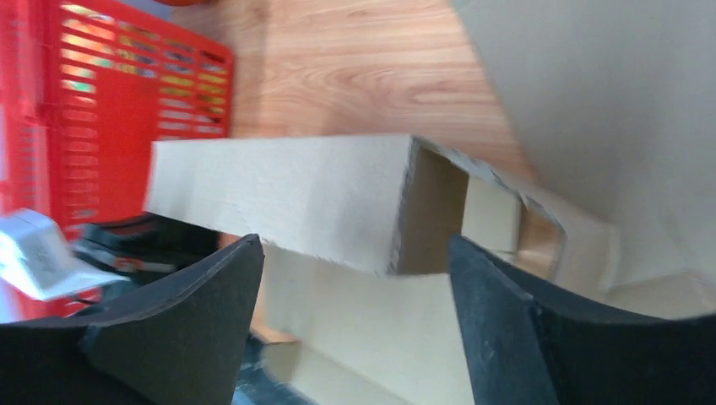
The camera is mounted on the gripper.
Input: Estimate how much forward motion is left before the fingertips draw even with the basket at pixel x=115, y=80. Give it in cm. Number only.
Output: 28.7
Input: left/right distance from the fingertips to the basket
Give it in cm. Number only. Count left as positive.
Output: +27.0
